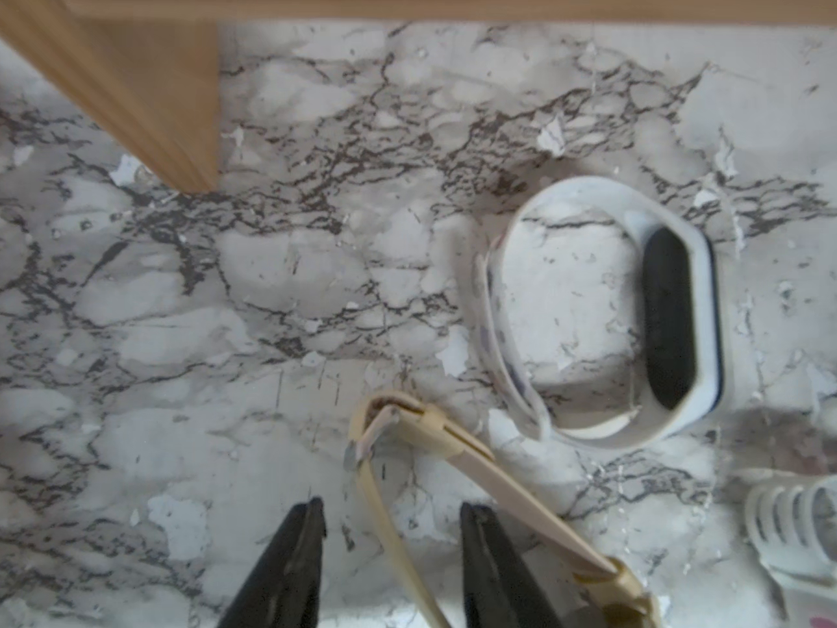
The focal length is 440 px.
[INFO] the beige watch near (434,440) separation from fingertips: 2.5 cm.
